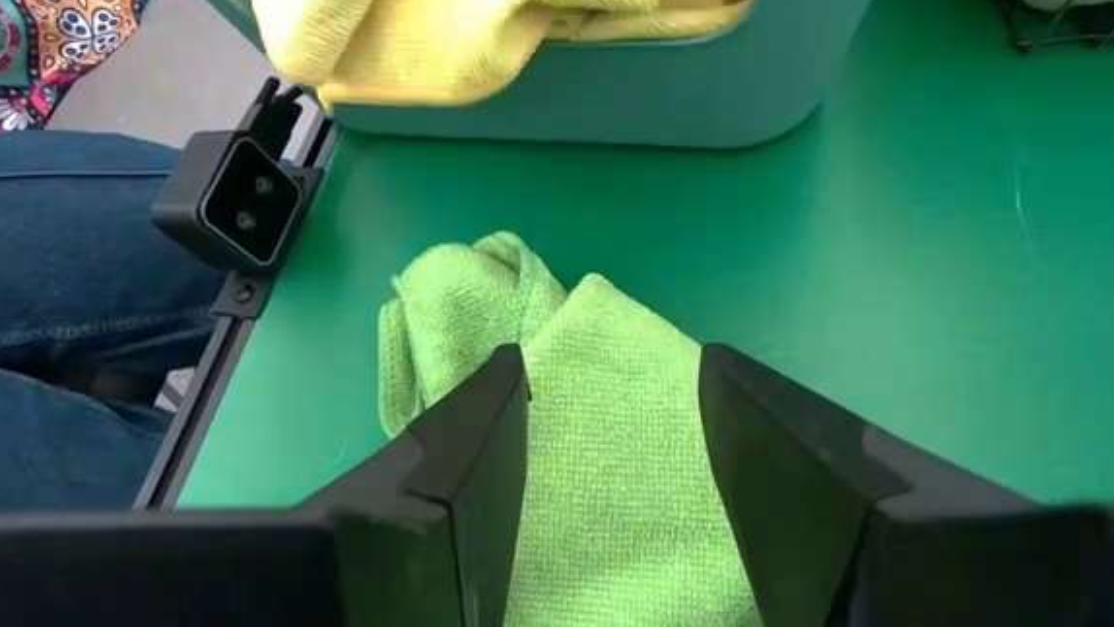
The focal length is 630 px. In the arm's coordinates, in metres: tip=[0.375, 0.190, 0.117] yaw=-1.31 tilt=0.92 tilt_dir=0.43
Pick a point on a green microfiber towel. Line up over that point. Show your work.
Green microfiber towel: pixel (625, 548)
Going straight down, the gripper lands at: (652, 497)
Offset right in the picture ≈ -0.009 m
Offset up in the picture ≈ -0.014 m
Picture right, in the arm's axes = (cos(yaw), sin(yaw)) = (cos(-1.31), sin(-1.31)) = (0.258, -0.966)
Picture up, in the arm's axes = (-sin(yaw), cos(yaw)) = (0.966, 0.258)
Move = offset right × picture right + offset up × picture up = -0.009 × (0.258, -0.966) + (-0.014) × (0.966, 0.258) = (-0.016, 0.005) m
New position = tip + move = (0.375, 0.190) + (-0.016, 0.005) = (0.359, 0.195) m
Length of the move = √((-0.016)² + 0.005²) = 0.017 m
Lined up already (within 0.02 m)? 0.017 < 0.02, so yes
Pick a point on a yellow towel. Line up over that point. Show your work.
Yellow towel: pixel (406, 14)
Going straight down, the gripper lands at: (652, 497)
Offset right in the picture ≈ -0.065 m
Offset up in the picture ≈ 0.143 m
Picture right, in the arm's axes = (cos(yaw), sin(yaw)) = (cos(-1.31), sin(-1.31)) = (0.258, -0.966)
Picture up, in the arm's axes = (-sin(yaw), cos(yaw)) = (0.966, 0.258)
Move = offset right × picture right + offset up × picture up = -0.065 × (0.258, -0.966) + 0.143 × (0.966, 0.258) = (0.121, 0.100) m
New position = tip + move = (0.375, 0.190) + (0.121, 0.100) = (0.496, 0.290) m
Length of the move = √(0.121² + 0.100²) = 0.157 m
Lined up already (within 0.02 m)? 0.157 ≥ 0.02, so no
